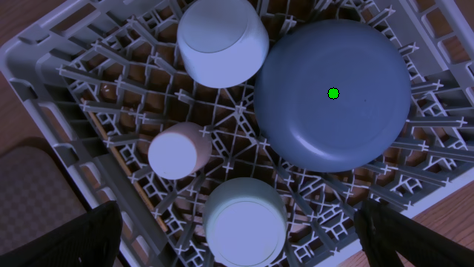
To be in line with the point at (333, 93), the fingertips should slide 11 cm right.
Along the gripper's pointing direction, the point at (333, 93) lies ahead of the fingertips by 20 cm.
